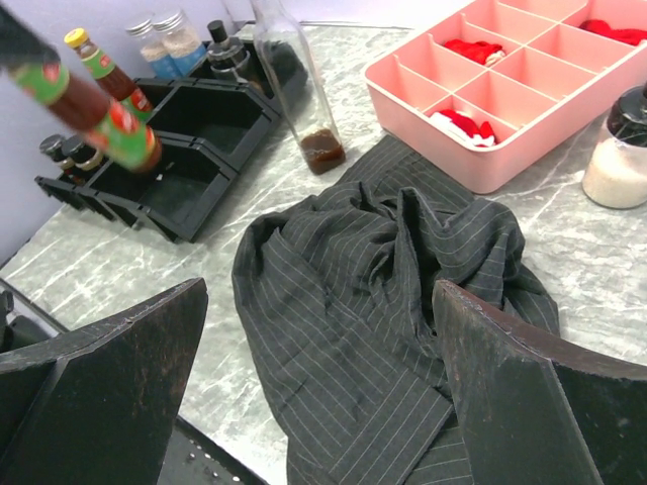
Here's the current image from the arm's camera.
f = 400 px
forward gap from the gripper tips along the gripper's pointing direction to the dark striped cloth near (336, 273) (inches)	6
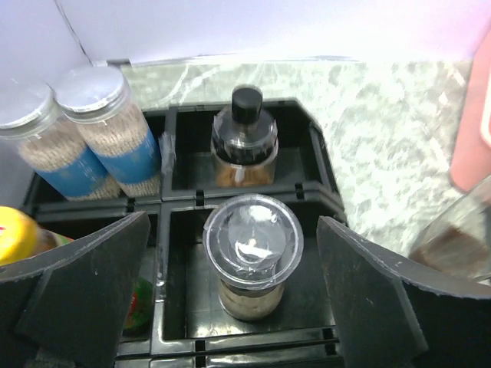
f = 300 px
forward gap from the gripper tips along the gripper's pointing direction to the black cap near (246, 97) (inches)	5
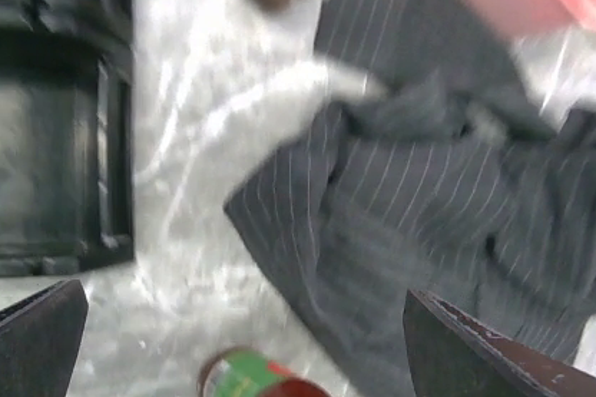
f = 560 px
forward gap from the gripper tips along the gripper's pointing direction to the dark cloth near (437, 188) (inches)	7
